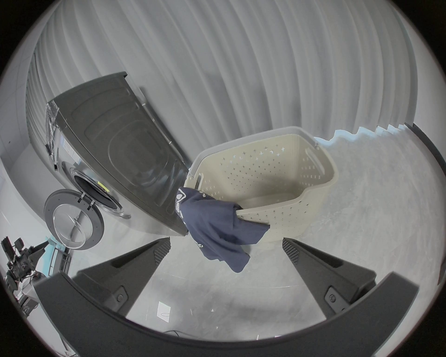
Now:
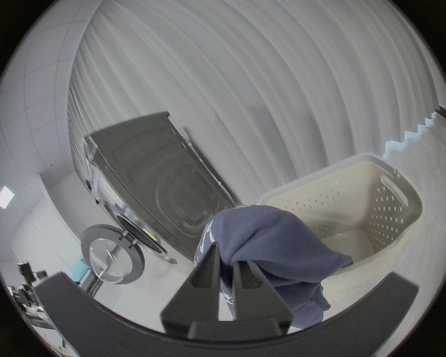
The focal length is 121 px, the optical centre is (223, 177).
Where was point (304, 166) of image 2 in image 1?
[251, 134]
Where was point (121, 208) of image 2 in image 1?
[78, 165]
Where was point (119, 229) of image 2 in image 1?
[77, 192]
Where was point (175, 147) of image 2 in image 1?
[128, 106]
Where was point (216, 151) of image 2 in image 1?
[171, 112]
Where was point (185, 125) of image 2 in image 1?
[143, 86]
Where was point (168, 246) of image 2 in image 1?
[120, 197]
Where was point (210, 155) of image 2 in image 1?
[164, 116]
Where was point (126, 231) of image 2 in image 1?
[83, 193]
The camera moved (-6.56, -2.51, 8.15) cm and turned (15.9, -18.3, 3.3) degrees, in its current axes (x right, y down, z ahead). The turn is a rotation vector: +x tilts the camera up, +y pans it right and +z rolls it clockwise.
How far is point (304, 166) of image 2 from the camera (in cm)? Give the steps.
In image 1: (251, 134)
Lens distortion: too large to triangulate
Depth ≈ 59.9 cm
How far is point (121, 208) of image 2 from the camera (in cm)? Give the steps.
In image 1: (78, 165)
Lens distortion: too large to triangulate
Depth ≈ 30.8 cm
